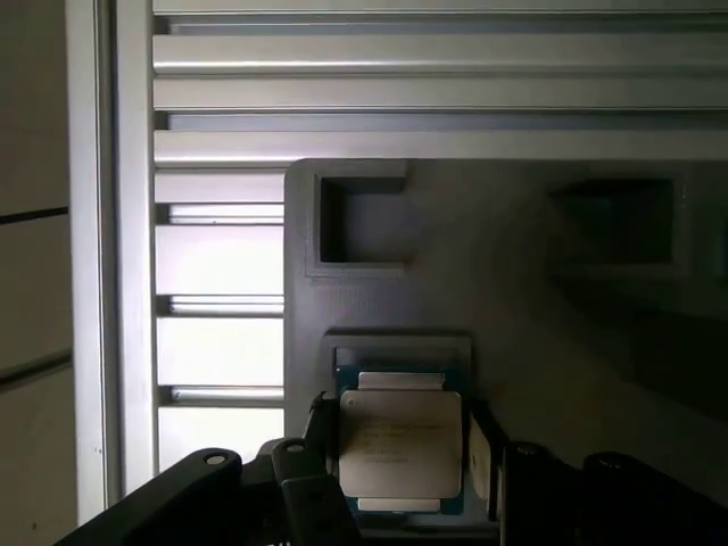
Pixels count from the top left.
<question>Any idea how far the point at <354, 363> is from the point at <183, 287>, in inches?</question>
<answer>Just about 3.2 inches.</answer>
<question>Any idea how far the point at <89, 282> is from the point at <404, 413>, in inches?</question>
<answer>Just about 5.7 inches.</answer>
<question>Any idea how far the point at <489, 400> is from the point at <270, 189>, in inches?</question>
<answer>Just about 5.0 inches.</answer>
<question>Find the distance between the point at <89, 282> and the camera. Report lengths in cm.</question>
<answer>Depth: 19.3 centimetres.</answer>
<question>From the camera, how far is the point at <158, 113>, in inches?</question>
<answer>It's 7.5 inches away.</answer>
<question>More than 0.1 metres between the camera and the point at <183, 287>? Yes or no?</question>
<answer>yes</answer>
